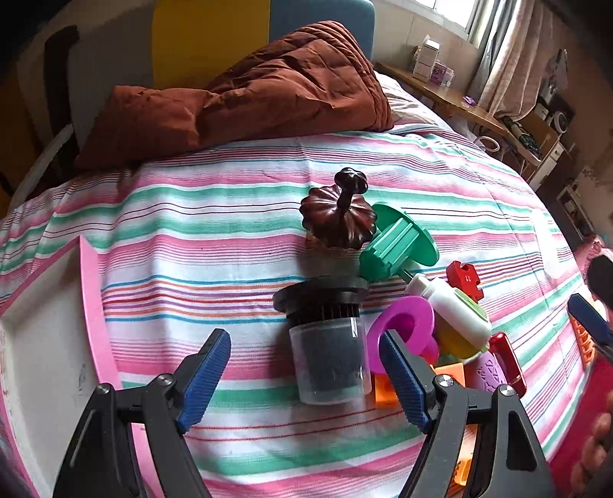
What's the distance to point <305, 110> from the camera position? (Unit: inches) 9.7 in
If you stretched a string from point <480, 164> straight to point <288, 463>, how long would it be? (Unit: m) 0.549 m
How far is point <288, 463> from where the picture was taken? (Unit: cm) 10.8 cm
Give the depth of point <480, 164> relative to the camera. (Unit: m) 0.346 m
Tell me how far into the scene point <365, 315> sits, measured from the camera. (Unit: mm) 169 mm
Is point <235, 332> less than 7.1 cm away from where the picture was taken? nope
